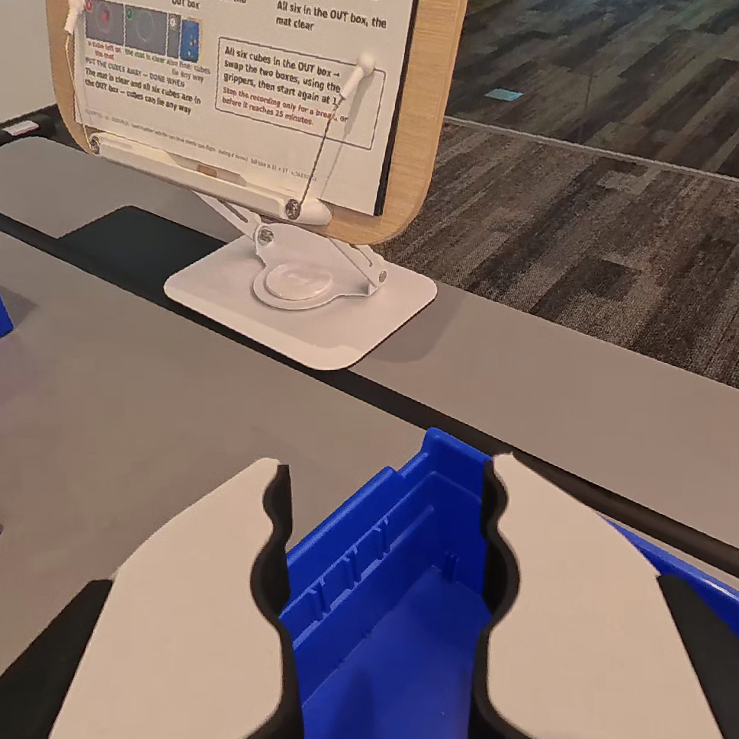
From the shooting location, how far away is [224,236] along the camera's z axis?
0.703 metres

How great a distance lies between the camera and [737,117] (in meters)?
3.027

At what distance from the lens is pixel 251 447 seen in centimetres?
45.0

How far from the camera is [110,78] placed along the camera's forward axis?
509 millimetres

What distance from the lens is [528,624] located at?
0.255ft

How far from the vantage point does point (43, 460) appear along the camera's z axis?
1.468 ft
